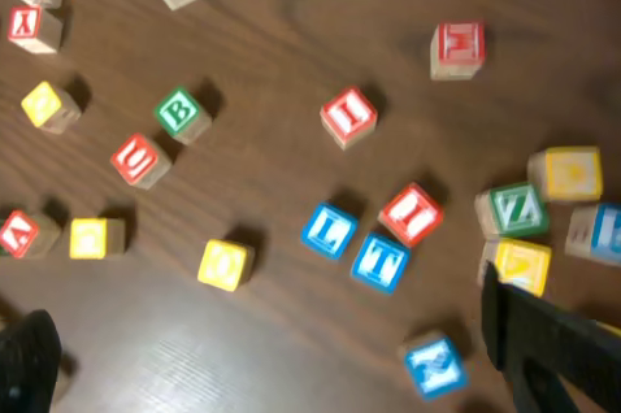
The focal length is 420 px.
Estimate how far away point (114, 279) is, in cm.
35.3
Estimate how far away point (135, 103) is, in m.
0.369
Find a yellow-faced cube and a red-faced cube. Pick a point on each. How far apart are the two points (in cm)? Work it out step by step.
Yellow-faced cube: pixel (228, 256), depth ≈ 30.4 cm
Red-faced cube: pixel (412, 213), depth ≈ 28.2 cm
Difference across the image ≈ 12.9 cm
Depth difference = 30.4 − 28.2 = 2.2 cm
Distance = √(difference across the image² + depth difference²) = √(12.9² + 2.2²) = 13.1 cm
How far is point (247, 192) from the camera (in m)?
0.338
